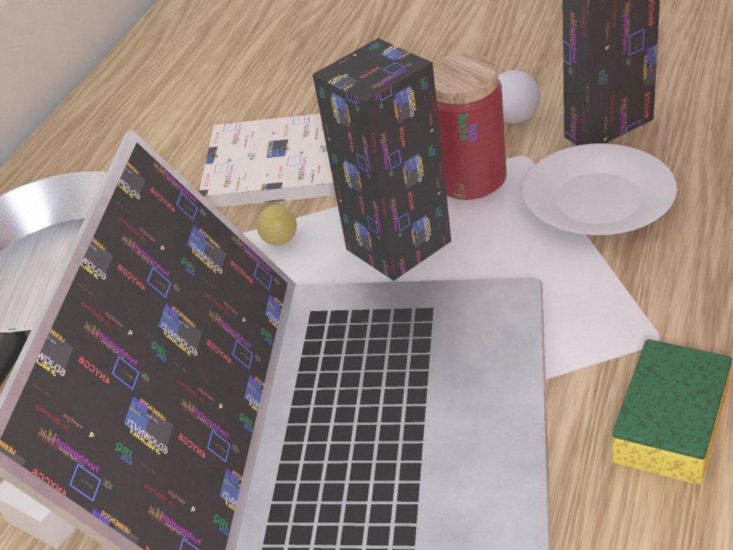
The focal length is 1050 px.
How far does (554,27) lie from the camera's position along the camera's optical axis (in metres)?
1.288

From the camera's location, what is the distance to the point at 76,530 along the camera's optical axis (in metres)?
0.809

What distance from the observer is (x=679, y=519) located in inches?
29.30

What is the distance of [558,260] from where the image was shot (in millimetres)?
965

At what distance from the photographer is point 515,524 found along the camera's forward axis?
745mm

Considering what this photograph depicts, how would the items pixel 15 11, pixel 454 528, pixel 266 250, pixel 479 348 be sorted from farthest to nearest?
1. pixel 15 11
2. pixel 266 250
3. pixel 479 348
4. pixel 454 528

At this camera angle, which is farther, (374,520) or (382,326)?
(382,326)

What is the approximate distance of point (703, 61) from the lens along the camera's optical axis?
3.888ft

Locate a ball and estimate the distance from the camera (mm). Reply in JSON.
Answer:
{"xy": [276, 224], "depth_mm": 1010}

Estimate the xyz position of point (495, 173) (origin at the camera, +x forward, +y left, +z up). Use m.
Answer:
(1.034, -0.128, 0.101)

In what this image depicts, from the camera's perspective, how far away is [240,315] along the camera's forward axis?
2.901ft

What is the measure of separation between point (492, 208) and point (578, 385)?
0.246 metres

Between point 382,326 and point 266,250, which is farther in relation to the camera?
point 266,250

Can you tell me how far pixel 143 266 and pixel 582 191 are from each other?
0.451 metres

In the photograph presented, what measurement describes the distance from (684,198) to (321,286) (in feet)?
1.186

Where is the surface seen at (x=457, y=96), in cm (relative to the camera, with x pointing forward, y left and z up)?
(96.9, -8.4, 16.5)

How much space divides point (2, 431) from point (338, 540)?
0.823ft

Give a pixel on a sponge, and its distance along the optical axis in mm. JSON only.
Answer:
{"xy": [672, 411], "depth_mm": 772}

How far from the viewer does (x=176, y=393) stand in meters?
0.780
